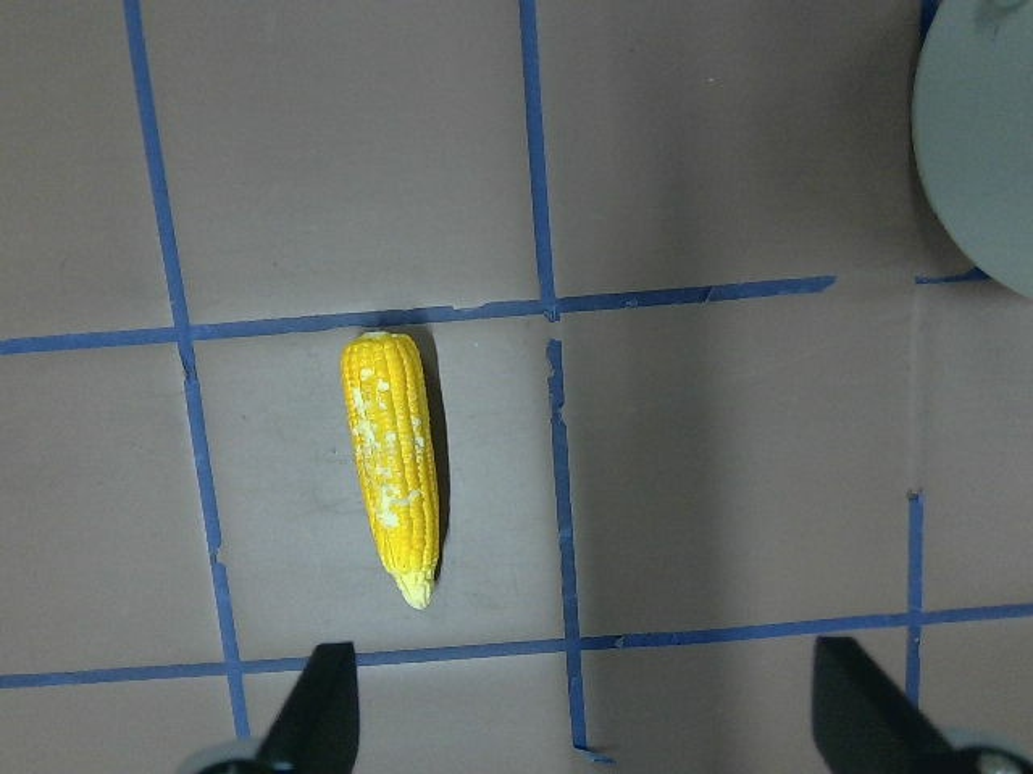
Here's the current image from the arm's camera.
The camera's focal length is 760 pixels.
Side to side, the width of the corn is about 4.4 centimeters.
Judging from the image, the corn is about 18.0 centimeters long.
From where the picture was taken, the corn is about 44.0 centimeters away.
